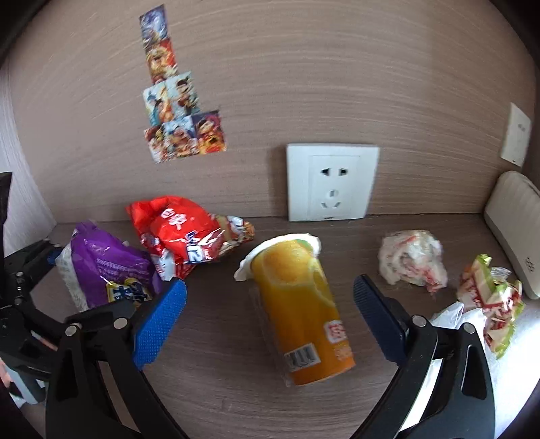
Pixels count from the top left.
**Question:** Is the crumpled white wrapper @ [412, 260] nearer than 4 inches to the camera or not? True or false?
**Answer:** False

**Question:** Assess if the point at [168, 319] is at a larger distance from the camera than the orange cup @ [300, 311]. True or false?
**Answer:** False

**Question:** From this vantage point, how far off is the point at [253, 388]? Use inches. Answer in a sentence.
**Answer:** The point at [253, 388] sits 4.1 inches from the camera.

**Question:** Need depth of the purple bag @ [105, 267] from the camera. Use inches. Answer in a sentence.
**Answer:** The purple bag @ [105, 267] lies at roughly 4.6 inches from the camera.

